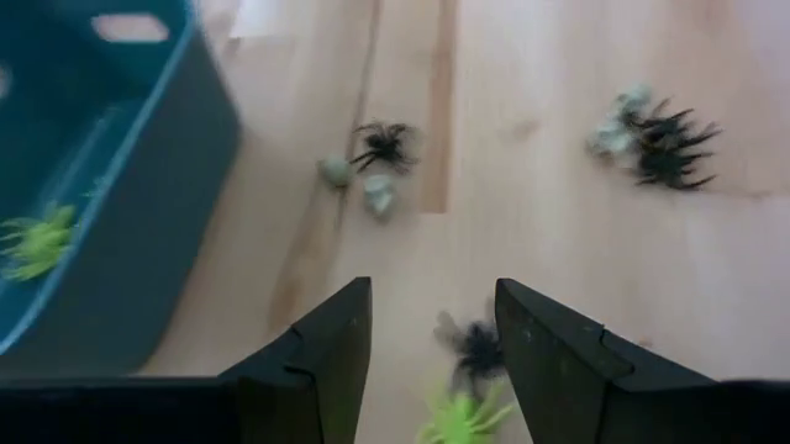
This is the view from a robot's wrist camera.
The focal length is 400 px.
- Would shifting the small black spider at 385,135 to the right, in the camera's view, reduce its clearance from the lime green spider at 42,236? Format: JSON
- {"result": "no"}
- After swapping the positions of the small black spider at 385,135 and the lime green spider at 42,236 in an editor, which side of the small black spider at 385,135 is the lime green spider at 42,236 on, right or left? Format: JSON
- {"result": "right"}
